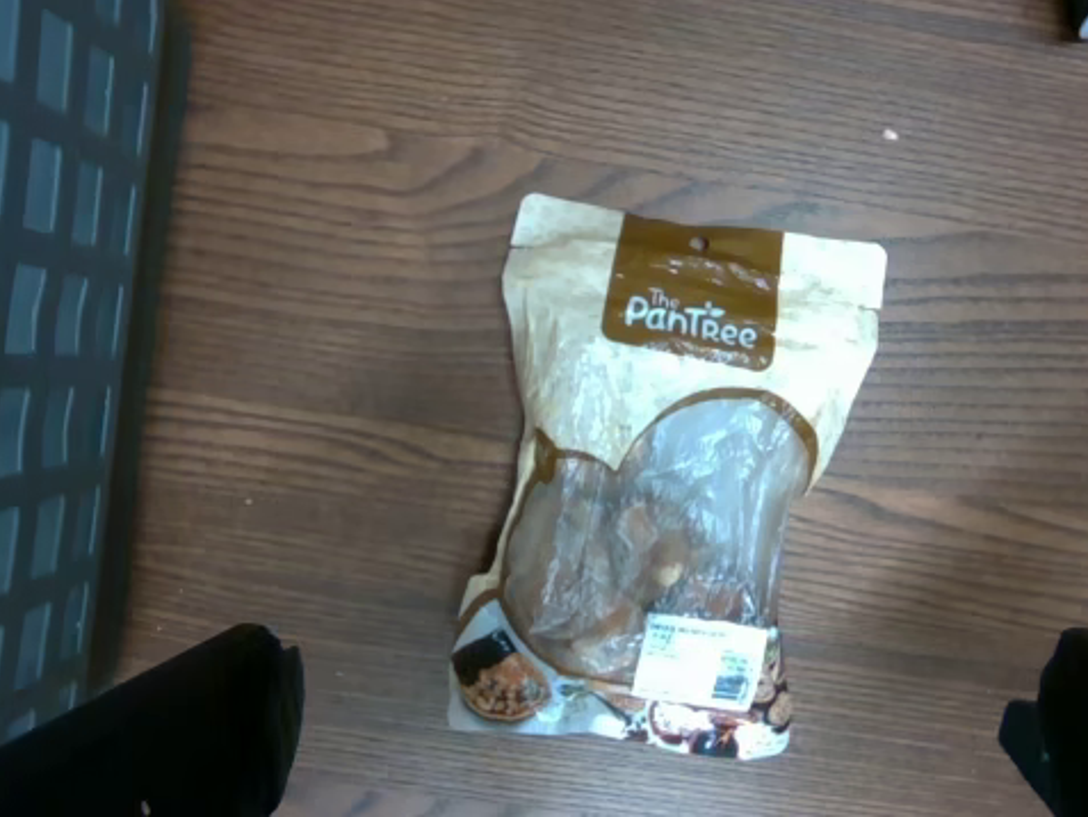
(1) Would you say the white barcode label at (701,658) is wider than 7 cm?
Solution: Nope
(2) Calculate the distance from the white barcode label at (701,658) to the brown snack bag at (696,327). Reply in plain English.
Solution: The segment joining the white barcode label at (701,658) and the brown snack bag at (696,327) has a length of 13.2 cm.
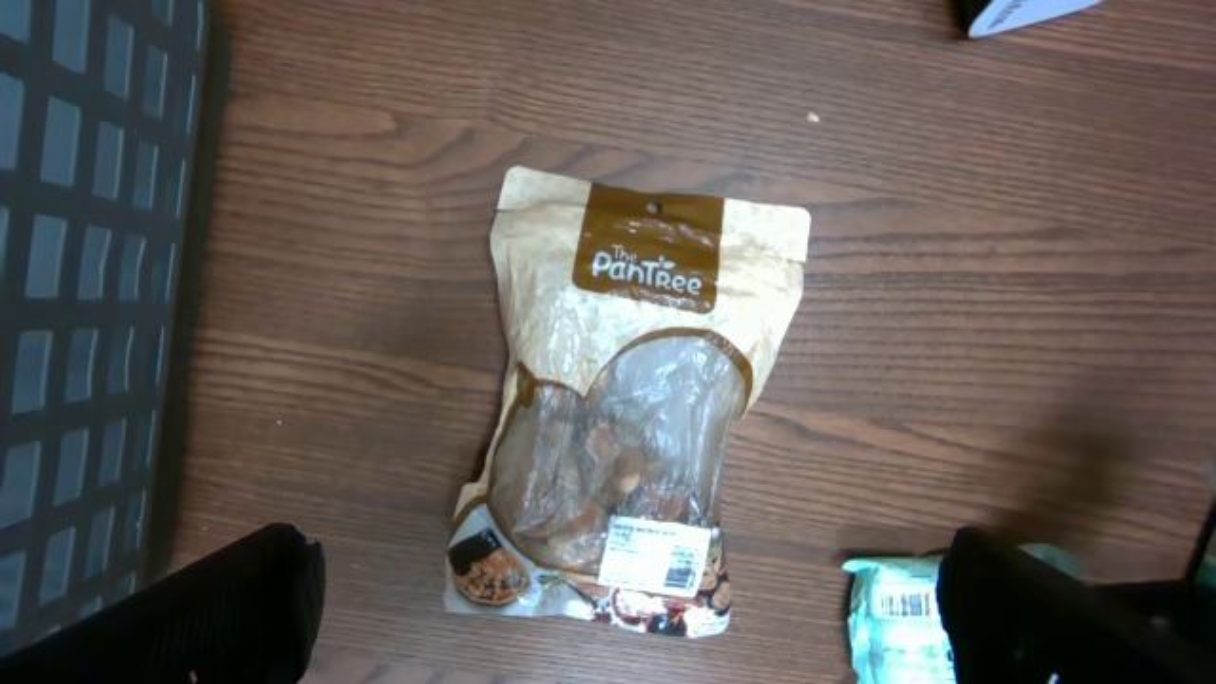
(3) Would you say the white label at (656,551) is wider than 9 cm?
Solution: Nope
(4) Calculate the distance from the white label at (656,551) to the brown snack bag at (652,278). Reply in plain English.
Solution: The segment joining the white label at (656,551) and the brown snack bag at (652,278) has a length of 13.1 cm.
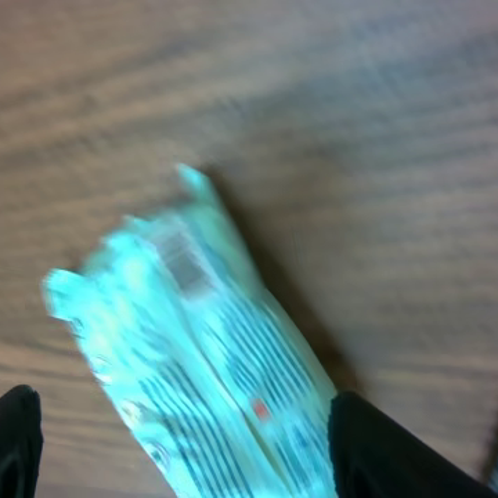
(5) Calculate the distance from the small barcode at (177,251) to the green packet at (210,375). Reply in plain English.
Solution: The segment joining the small barcode at (177,251) and the green packet at (210,375) has a length of 4.2 cm.
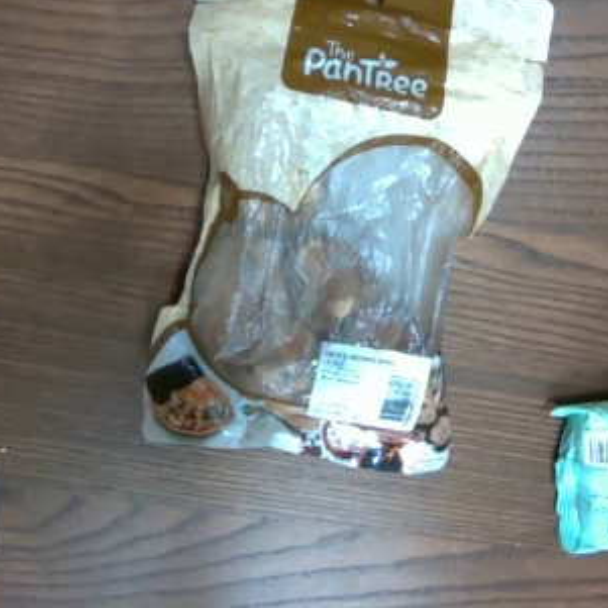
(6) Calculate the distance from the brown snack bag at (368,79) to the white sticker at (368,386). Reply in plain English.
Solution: The segment joining the brown snack bag at (368,79) and the white sticker at (368,386) has a length of 13.3 cm.
